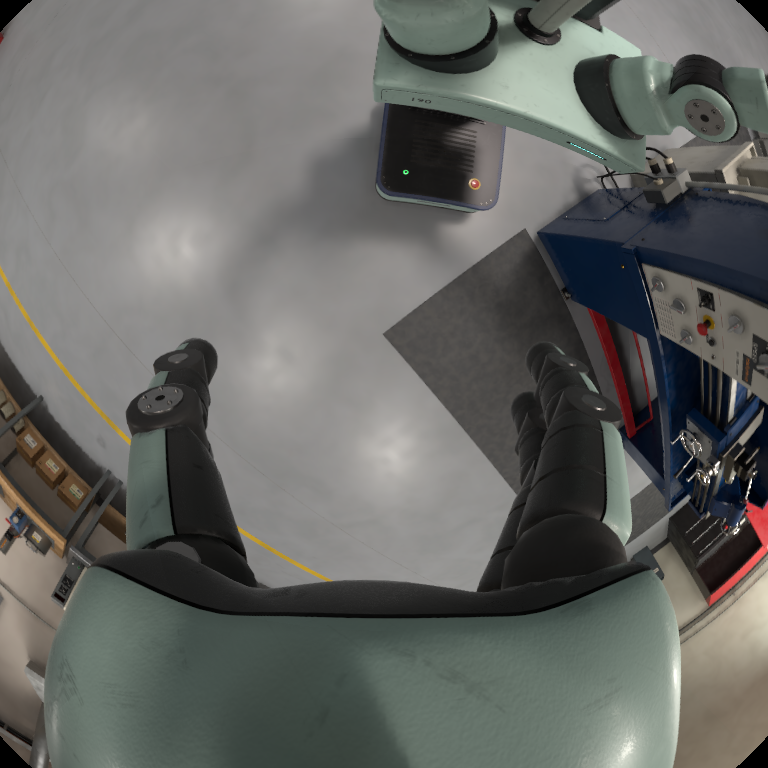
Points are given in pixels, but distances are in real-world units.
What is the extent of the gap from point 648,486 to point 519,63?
3.64 meters

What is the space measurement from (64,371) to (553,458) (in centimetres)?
296.1

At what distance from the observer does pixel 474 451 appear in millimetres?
1939

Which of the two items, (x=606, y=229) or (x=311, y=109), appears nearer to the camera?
(x=606, y=229)

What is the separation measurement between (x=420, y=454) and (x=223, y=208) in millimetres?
1787

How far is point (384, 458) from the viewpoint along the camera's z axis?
193.6 centimetres

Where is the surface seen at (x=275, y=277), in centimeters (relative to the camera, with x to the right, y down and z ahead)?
(-52.7, -51.7, 140.3)

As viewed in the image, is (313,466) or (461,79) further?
(313,466)

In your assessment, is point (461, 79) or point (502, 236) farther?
point (502, 236)

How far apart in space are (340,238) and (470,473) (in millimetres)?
1660

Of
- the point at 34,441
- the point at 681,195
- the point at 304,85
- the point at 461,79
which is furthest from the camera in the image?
the point at 34,441

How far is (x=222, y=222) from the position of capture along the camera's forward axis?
1253 mm

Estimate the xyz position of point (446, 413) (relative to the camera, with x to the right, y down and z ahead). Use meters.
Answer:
(0.363, 0.171, 1.793)

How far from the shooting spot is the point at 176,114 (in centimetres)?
93.0

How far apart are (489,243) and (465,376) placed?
71.8cm

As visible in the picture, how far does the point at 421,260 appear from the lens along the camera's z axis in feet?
4.57

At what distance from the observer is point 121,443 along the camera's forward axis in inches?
73.60

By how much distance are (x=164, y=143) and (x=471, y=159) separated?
5.007 feet

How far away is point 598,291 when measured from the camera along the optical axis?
3.682 ft

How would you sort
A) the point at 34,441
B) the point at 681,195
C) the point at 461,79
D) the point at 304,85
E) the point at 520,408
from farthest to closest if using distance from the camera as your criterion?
the point at 34,441
the point at 304,85
the point at 681,195
the point at 461,79
the point at 520,408

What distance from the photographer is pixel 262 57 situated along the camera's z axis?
84.2cm

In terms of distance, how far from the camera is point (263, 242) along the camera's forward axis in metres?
1.32

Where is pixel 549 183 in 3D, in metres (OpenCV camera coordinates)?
(0.828, -1.003, 1.195)
